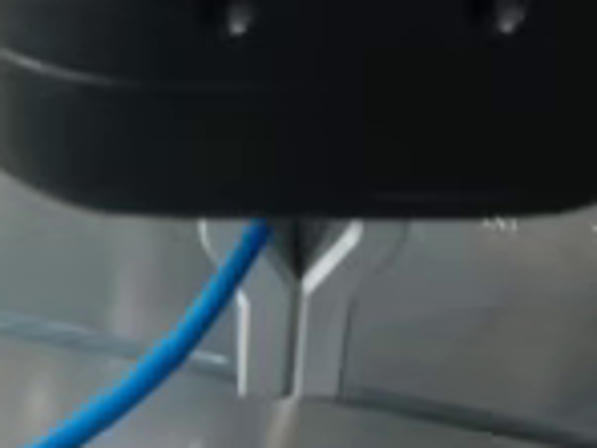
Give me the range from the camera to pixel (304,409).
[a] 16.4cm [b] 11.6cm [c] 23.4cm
a
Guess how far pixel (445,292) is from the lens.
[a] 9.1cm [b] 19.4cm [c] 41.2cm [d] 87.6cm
b
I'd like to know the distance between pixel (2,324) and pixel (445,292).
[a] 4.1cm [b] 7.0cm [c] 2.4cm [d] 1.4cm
b
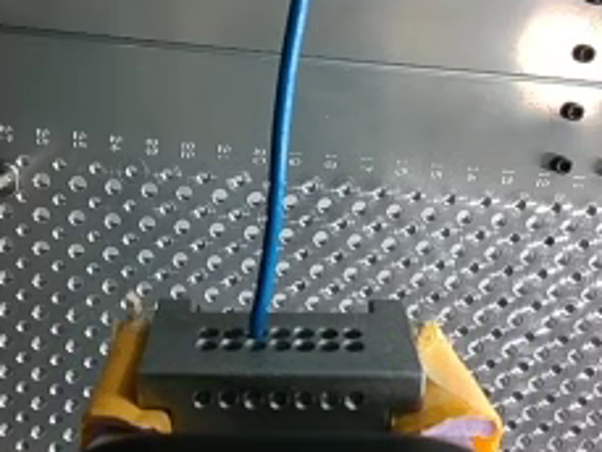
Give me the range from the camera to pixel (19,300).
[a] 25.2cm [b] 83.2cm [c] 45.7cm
c
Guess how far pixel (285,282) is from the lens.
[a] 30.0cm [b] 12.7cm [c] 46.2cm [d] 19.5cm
c
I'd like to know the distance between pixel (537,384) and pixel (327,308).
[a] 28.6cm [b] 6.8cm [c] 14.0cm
c
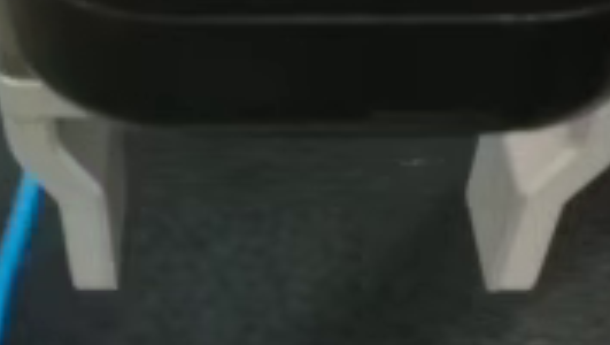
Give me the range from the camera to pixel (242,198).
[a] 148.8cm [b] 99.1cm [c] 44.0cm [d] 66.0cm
b
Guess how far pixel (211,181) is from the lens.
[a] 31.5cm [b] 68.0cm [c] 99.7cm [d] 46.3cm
c
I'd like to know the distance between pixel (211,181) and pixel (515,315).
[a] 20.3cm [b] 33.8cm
b
